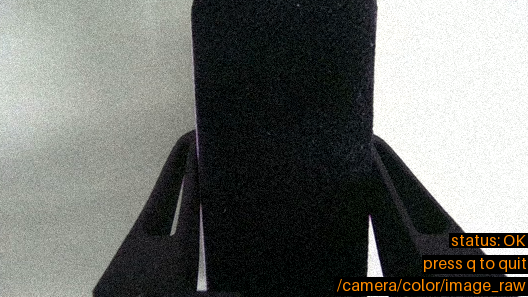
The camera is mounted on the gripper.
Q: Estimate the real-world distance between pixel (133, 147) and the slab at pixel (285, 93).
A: 69 millimeters
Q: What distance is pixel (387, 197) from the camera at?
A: 97 millimeters
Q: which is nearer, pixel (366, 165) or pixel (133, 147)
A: Pixel (366, 165)
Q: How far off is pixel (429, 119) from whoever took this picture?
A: 132 millimeters
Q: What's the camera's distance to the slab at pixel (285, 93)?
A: 96 millimeters
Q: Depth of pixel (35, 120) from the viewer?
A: 124 millimeters
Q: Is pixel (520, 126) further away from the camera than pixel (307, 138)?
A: Yes
